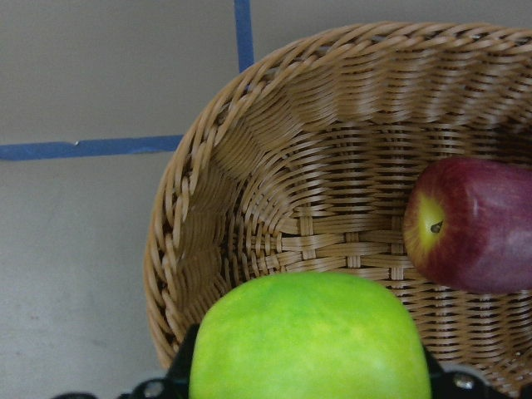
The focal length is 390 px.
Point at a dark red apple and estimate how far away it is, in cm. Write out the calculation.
Location: (468, 222)
Edges: (467, 158), (467, 290)
Size in the image = 290 - 158 = 132 px
Actual size: about 6.9 cm
Distance = focal length * actual size / size in the image = 390 * 6.9 / 132 = 20.4 cm
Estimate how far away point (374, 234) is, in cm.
24.5
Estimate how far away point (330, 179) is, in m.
0.240
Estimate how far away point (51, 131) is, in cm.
23.0
